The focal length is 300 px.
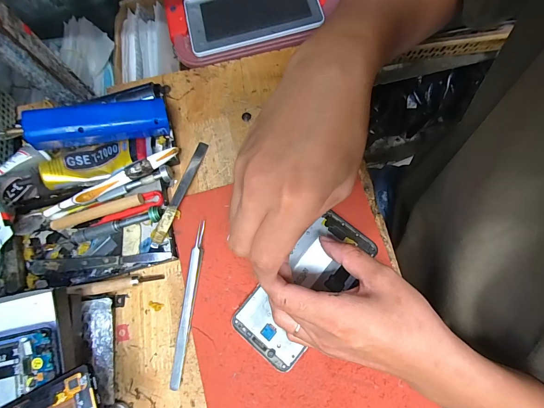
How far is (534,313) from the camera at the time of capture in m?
0.257

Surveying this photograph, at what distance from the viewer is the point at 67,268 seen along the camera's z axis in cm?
29.8

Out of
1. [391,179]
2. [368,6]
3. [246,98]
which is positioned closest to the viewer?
[368,6]

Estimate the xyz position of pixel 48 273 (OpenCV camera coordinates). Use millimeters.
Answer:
(-221, 69, 297)

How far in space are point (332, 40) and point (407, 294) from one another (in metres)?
0.189

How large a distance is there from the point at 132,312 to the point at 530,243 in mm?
361

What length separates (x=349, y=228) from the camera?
0.996 ft

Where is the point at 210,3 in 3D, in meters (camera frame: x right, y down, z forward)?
(-0.087, -0.284, 0.426)

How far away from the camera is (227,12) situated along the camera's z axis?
41.9 cm

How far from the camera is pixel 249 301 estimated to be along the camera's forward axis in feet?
0.957

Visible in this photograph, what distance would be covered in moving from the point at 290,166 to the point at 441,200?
0.218 meters

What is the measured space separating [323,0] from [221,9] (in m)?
0.144

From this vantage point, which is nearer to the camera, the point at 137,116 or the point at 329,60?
the point at 329,60

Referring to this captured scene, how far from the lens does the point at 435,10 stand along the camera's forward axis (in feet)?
0.800

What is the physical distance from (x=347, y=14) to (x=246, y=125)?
0.566 ft

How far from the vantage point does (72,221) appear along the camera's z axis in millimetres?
316

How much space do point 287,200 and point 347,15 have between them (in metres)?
0.138

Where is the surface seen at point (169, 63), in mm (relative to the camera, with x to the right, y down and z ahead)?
(-165, -226, 485)

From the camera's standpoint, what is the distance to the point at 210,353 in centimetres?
28.6

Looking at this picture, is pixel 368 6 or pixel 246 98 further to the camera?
pixel 246 98

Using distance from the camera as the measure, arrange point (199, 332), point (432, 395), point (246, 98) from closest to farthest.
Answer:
point (432, 395) → point (199, 332) → point (246, 98)

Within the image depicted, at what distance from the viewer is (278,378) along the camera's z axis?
28.0cm

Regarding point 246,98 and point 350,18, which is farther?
point 246,98
